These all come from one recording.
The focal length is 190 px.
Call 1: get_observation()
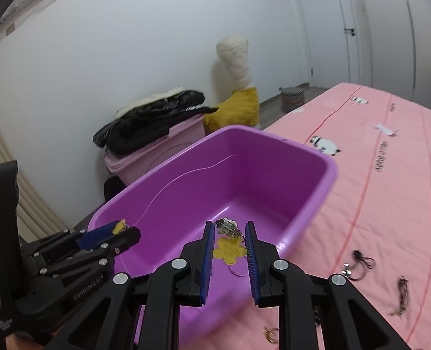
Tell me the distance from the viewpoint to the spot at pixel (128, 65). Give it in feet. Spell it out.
four feet
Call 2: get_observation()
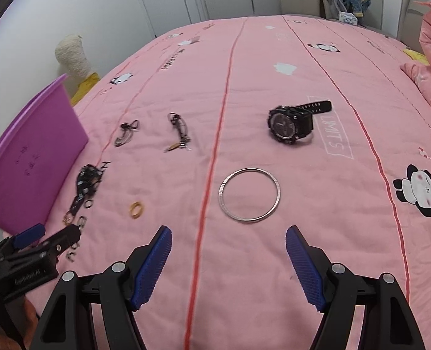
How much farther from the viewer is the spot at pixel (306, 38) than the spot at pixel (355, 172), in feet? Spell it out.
one foot
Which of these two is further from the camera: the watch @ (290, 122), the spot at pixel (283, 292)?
the watch @ (290, 122)
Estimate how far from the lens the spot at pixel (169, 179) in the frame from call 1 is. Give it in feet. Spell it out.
one foot
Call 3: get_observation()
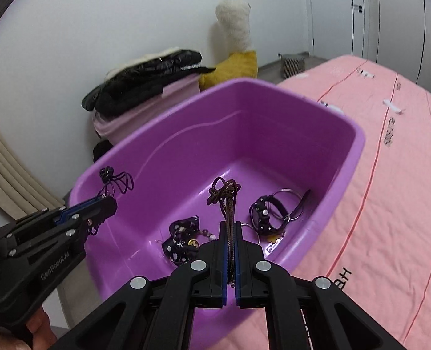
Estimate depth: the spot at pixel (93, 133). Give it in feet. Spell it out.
four feet
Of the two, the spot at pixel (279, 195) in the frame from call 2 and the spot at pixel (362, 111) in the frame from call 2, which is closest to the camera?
the spot at pixel (279, 195) in the frame from call 2
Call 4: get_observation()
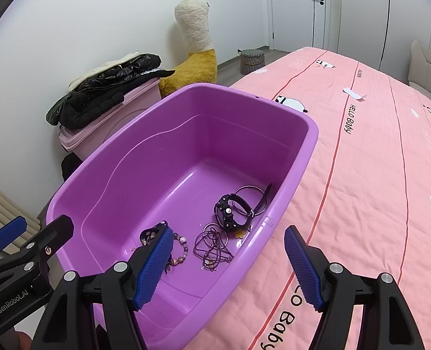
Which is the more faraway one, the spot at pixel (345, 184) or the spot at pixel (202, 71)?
the spot at pixel (202, 71)
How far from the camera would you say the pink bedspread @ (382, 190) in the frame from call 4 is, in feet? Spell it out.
one foot
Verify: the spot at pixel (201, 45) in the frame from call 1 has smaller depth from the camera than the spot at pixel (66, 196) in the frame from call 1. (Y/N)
N
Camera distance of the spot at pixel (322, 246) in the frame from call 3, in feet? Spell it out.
one foot
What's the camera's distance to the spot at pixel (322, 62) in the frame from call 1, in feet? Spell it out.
seven feet
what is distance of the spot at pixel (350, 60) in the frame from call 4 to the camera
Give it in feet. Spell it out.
three feet
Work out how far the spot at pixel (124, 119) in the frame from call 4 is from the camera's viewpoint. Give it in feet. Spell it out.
three feet
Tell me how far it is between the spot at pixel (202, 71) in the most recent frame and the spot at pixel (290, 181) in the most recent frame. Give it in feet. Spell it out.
five feet
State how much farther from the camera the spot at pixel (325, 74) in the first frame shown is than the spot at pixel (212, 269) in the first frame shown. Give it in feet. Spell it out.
six feet
